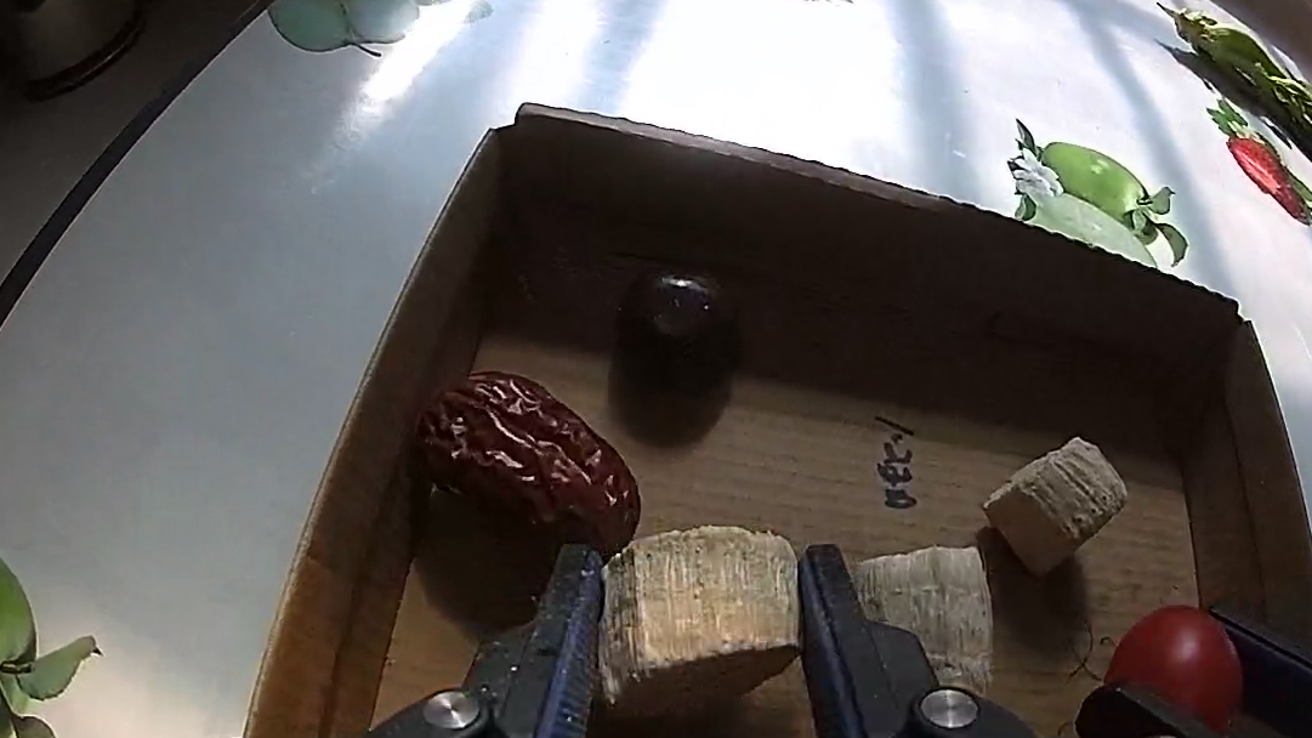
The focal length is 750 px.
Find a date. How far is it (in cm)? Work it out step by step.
Position in the image: (511, 449)
Edge pixels: (427, 409), (638, 498)
Size in pixels = √((638 − 427)² + (498 − 409)²) = 229 px
Actual size ≈ 4.2 cm
Depth = focal length × actual size ÷ size in pixels = 750 × 4.2 ÷ 229 = 13.8 cm
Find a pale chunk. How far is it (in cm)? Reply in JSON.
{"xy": [1057, 504], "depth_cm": 13.8}
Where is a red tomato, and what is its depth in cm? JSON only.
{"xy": [1179, 652], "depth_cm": 11.2}
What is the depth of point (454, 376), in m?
0.150
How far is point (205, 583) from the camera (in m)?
0.124
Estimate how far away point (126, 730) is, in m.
0.103
